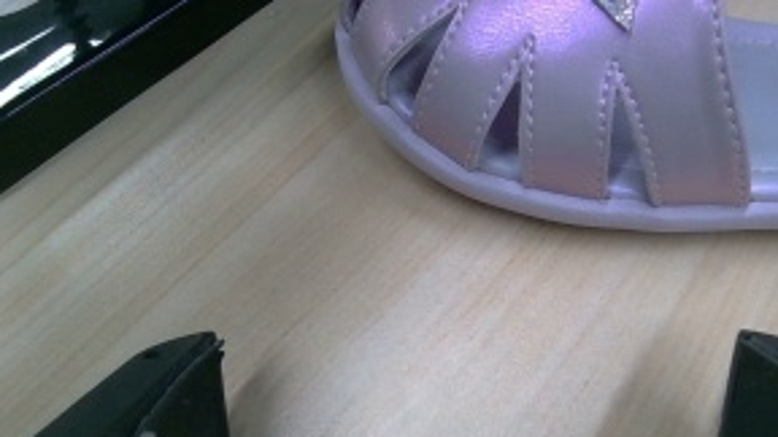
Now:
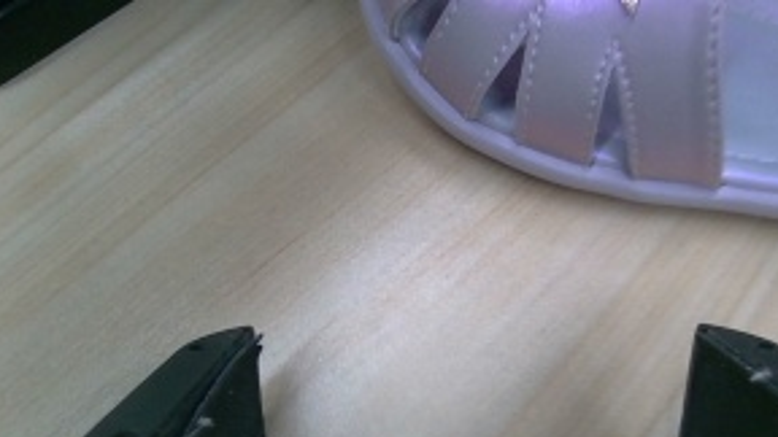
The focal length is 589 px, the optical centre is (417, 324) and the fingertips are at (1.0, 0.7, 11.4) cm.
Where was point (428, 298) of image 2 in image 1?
[453, 363]
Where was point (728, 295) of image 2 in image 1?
out of view
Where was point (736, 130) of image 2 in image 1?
[753, 144]
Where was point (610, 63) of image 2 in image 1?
[613, 85]
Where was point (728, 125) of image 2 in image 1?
[748, 135]
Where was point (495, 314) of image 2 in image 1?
[530, 371]
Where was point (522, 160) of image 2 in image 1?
[533, 203]
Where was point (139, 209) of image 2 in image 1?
[130, 308]
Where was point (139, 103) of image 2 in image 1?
[127, 203]
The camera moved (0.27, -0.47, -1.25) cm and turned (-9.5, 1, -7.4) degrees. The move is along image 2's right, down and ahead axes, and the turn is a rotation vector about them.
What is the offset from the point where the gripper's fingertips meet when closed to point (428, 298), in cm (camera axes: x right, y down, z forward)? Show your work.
Match in image 1: (453, 363)
Lens distortion: small
Corrected for the turn = (453, 363) rotated by (9.5, -1, 7.4) degrees = (444, 269)
Disparity in y = 269 - 298 = -29 px
Pixels from centre = 269 - 324 = -55 px
Depth = (focal length * move down - pixels from centre * move ahead) / disparity = (589 * (-0.47) - (-55) * (-1.25)) / (-29) = (-276.83 - 68.75) / (-29) = -345.58 / (-29) = 11.9 cm
Right of the camera = (x - centre x) * depth / focal length = (428 - 417) * 11.9 / 589 = 0.2 cm
Down from the camera = (y - centre y) * depth / focal length = (298 - 324) * 11.9 / 589 = -0.5 cm
Offset = (right, down, depth) - fingertips = (0.2, -0.5, 11.9) - (1.0, 0.7, 11.4) = (-0.8, -1.2, 0.5) cm
Would the fingertips close on that exact spot? maybe
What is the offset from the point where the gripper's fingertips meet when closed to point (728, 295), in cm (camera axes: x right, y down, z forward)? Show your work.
Match in image 1: out of view, so can't triangulate
Estimated depth: about 12.8 cm
Right of the camera = (x - centre x) * depth / focal length = (728 - 417) * 12.8 / 589 = 6.8 cm
Down from the camera = (y - centre y) * depth / focal length = (295 - 324) * 12.8 / 589 = -0.6 cm
Offset = (right, down, depth) - fingertips = (6.8, -0.6, 12.8) - (1.0, 0.7, 11.4) = (5.8, -1.3, 1.4) cm
Would the fingertips close on that exact spot? no
